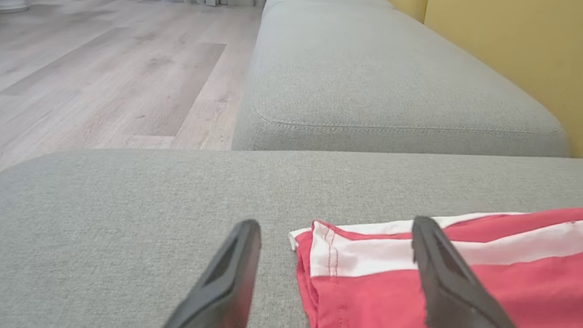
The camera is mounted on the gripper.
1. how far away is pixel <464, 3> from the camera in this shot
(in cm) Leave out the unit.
115
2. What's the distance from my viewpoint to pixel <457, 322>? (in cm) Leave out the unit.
7
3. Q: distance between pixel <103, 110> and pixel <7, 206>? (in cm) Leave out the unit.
121
